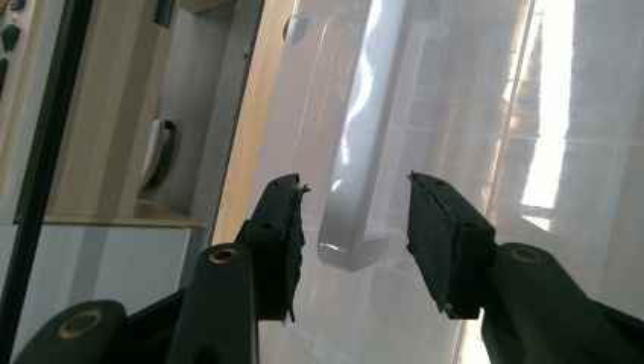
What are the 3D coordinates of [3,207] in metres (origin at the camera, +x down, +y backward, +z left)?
(0.078, -1.000, 0.973)

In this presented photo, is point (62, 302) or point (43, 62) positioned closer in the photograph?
point (43, 62)

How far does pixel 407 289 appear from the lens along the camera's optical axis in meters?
0.318

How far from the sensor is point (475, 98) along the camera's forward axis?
30.3 cm

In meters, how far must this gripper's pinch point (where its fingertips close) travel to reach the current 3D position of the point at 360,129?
0.027

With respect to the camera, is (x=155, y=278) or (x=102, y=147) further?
(x=155, y=278)

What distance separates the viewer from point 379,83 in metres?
0.116

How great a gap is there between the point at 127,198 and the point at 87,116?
0.324 meters

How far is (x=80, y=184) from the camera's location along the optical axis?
1.159 metres

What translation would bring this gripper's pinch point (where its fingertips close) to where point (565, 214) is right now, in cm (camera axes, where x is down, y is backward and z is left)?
(1.8, -13.6, -17.6)

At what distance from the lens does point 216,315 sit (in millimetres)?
55

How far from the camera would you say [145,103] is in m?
1.271

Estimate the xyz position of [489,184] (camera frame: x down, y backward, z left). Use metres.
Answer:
(0.002, -0.285, -0.145)

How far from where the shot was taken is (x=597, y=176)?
9.49 inches

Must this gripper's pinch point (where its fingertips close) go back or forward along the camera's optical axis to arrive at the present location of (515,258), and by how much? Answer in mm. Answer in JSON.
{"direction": "back", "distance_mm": 43}

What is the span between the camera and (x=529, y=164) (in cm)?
26.9

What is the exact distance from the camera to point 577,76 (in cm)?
25.6

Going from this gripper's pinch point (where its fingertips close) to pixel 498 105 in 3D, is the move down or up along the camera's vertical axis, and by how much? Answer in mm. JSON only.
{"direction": "up", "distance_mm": 75}

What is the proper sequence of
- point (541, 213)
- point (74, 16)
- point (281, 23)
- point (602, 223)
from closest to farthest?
1. point (602, 223)
2. point (541, 213)
3. point (281, 23)
4. point (74, 16)

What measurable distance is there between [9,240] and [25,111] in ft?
1.323

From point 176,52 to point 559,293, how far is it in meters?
2.209

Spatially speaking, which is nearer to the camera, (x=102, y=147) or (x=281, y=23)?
(x=281, y=23)

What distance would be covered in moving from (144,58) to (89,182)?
503 mm

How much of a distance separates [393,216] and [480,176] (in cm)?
9.1

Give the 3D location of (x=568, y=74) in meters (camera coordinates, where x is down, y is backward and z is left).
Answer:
(-0.086, -0.259, -0.196)

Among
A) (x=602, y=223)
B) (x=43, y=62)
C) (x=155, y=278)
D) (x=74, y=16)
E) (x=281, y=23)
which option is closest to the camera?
(x=602, y=223)

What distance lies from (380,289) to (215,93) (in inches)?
59.94
